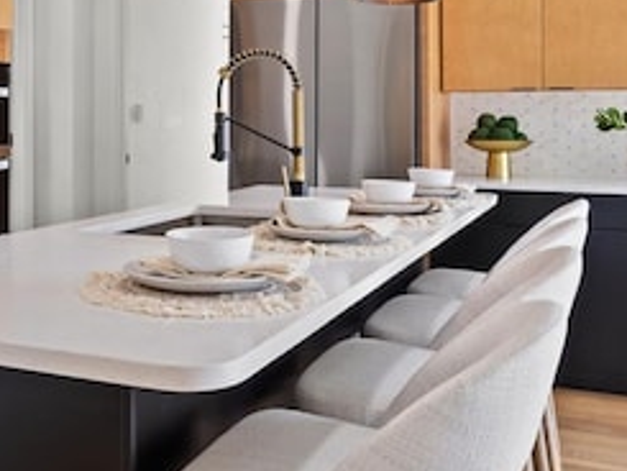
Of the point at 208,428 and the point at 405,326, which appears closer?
the point at 208,428

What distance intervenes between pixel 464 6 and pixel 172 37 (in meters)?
2.09

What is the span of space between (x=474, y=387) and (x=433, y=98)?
3633mm

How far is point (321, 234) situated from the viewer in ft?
7.16

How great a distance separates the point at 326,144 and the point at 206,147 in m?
1.81

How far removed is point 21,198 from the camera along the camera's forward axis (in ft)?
18.5

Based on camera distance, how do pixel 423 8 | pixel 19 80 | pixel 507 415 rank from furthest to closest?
pixel 19 80 > pixel 423 8 > pixel 507 415

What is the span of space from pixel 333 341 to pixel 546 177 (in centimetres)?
262

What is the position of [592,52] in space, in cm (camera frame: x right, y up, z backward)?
(124, 84, -460)

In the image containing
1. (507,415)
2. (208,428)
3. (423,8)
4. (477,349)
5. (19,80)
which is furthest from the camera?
(19,80)

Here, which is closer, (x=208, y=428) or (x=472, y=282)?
(x=208, y=428)

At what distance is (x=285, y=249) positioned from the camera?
211 cm

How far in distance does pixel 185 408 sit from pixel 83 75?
4.48 m

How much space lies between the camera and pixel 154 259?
1.83 metres

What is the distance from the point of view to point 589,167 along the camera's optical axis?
495cm

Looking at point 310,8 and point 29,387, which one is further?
point 310,8

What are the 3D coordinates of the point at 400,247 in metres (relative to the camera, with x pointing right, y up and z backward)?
(0.18, -0.02, -2.15)

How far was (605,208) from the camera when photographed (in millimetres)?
4372

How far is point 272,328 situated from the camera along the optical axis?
4.40 feet

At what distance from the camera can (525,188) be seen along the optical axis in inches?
175

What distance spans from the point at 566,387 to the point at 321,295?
123 inches

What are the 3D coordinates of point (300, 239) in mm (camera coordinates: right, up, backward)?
(-33, -6, -2171)

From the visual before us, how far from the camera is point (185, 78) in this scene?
6.16 metres
